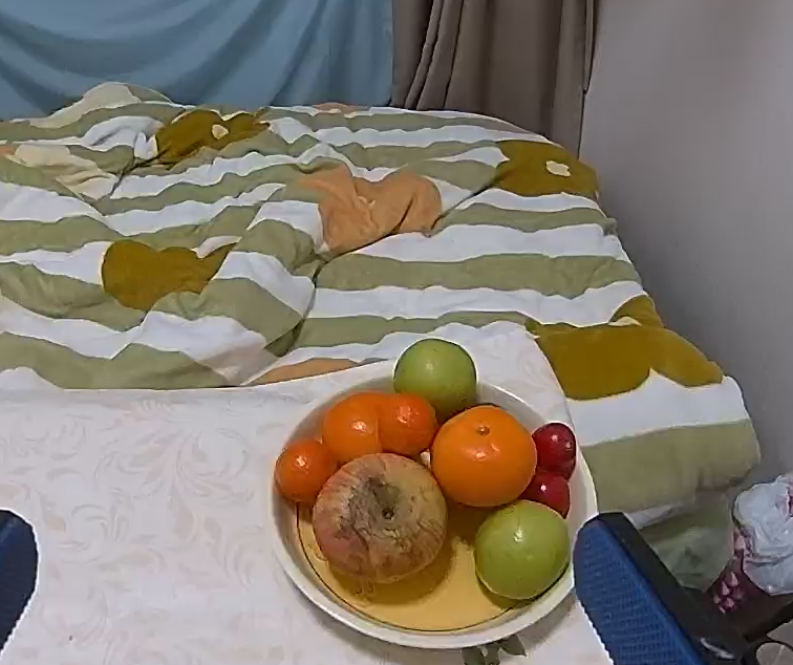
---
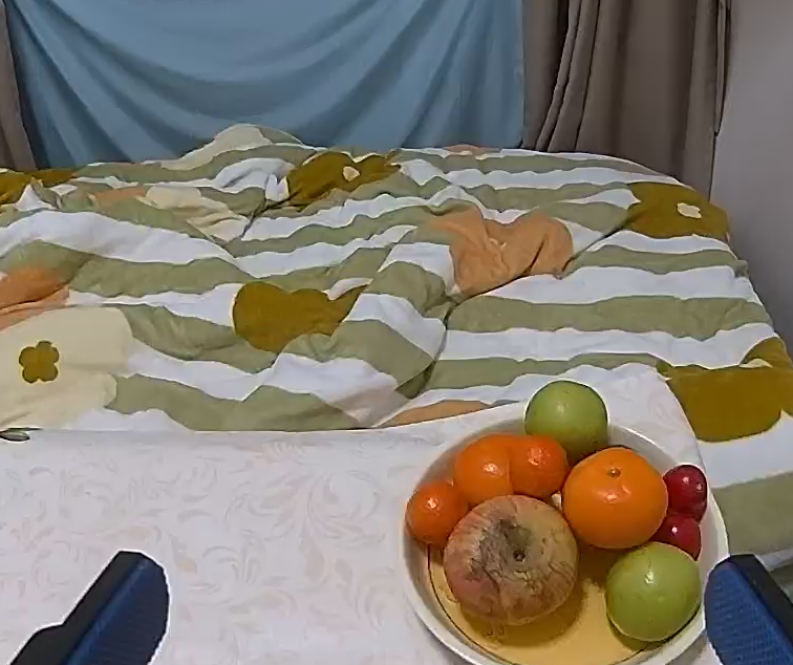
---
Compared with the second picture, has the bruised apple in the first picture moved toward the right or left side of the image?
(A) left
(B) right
A

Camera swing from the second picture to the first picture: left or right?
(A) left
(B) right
B

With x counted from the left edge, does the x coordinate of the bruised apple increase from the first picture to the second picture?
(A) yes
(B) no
A

